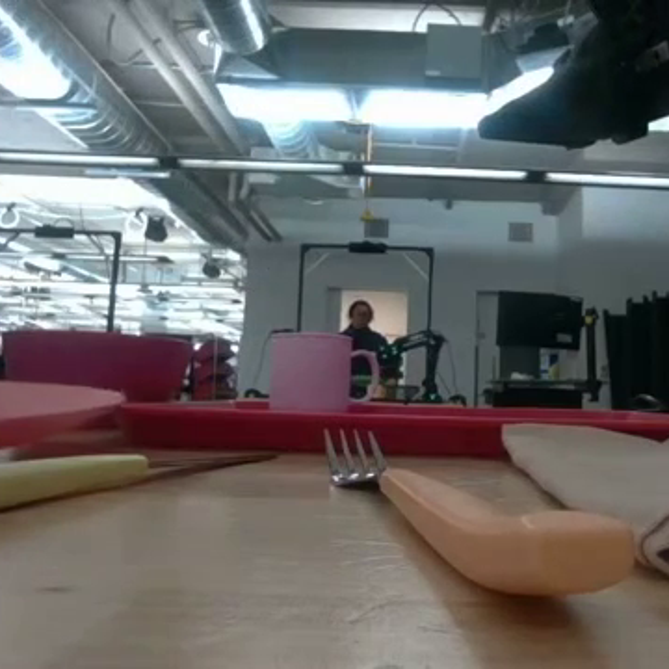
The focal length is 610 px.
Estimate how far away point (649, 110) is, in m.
0.336
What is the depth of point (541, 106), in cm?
35.2
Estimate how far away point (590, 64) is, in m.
0.339
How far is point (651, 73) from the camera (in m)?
0.323
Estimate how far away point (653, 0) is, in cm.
27.6
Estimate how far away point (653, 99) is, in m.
0.348
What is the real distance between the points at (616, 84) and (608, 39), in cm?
6.4
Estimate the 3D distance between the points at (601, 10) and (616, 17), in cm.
1.4
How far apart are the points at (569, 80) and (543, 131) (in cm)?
3.0
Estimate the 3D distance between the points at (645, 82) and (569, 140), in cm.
5.5
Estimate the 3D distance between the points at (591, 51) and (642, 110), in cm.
4.4
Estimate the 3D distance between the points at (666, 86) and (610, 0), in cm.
6.4
